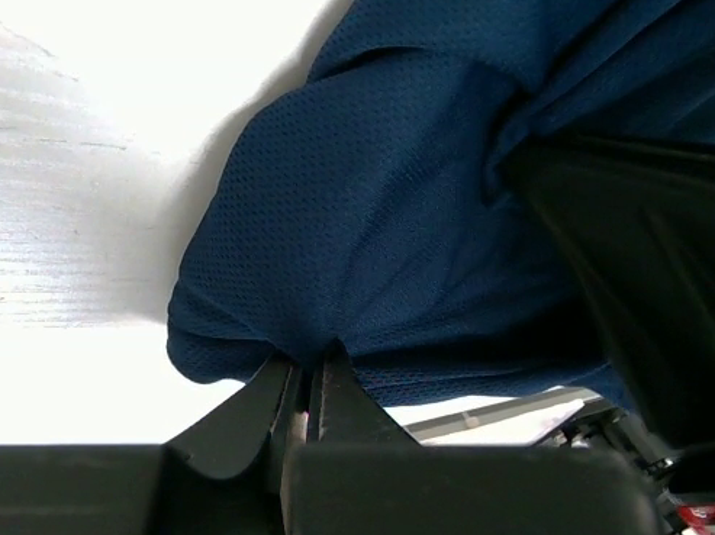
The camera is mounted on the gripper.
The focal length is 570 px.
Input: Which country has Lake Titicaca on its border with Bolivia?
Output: Peru shares Lake Titicaca with Bolivia.
Input: Report the depth value at the cloth near [360, 224].
Output: 123 millimetres.
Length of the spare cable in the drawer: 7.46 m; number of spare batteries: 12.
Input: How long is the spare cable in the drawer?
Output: The spare cable in the drawer is 7.46 m long.
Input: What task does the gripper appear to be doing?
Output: It seems to be gripping and handling a piece of fabric, perhaps to fold or move it.
Input: What's the depth of the spot at pixel [415, 216] in this frame?
Output: 136 millimetres.
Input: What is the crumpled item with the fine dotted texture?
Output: A piece of navy blue fabric
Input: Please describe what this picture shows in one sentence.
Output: A close-up shows dark gripper fingers holding crumpled navy blue fabric over a bright white surface, with another dark shape at the right and some clutter in the lower right corner.
